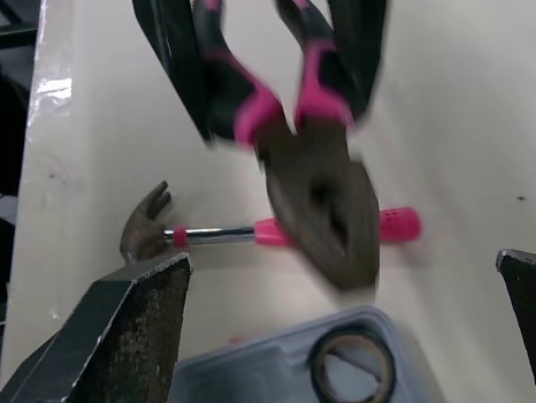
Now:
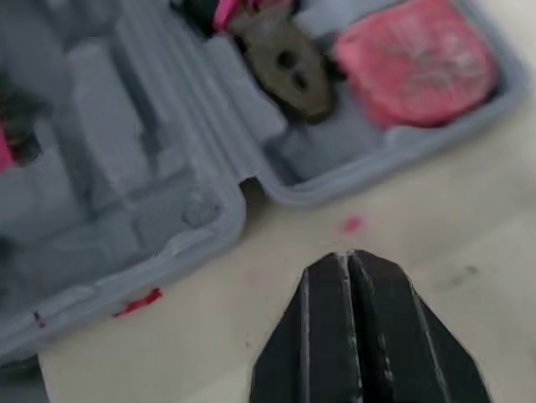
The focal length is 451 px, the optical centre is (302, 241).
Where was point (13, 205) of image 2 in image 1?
out of view
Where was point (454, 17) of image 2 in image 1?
out of view
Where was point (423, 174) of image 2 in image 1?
out of view
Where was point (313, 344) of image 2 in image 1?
on the gripper
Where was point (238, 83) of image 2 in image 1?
out of view
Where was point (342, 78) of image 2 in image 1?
out of view
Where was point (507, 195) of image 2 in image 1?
out of view
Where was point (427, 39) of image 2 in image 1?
out of view
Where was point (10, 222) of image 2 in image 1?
out of view
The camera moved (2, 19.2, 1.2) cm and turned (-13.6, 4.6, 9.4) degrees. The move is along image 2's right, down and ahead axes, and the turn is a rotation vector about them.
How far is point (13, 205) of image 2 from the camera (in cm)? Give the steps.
In image 1: out of view, so can't triangulate
Depth by eye ≈ 15.9 cm
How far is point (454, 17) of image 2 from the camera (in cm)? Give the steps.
In image 1: out of view, so can't triangulate
Depth by eye ≈ 19.1 cm
